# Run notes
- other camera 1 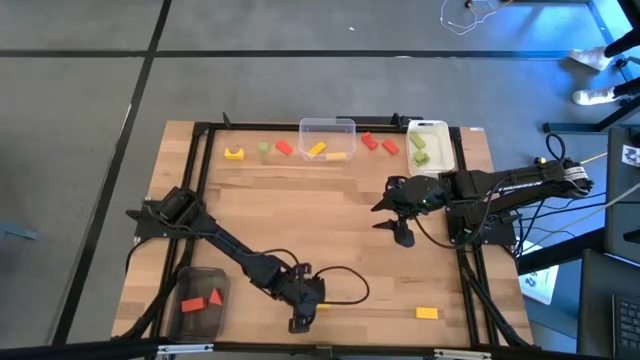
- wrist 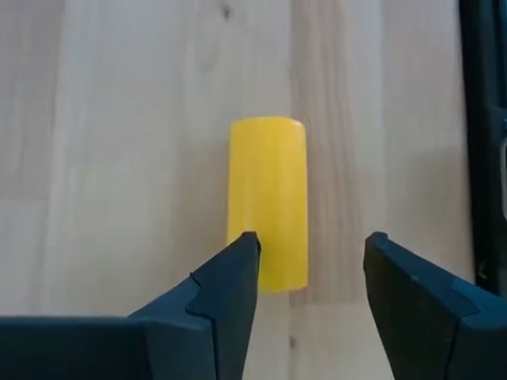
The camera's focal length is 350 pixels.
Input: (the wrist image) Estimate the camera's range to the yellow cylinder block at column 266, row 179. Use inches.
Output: Roughly 4.9 inches from the viewpoint.
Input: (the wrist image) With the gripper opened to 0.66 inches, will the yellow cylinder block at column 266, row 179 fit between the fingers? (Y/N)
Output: N
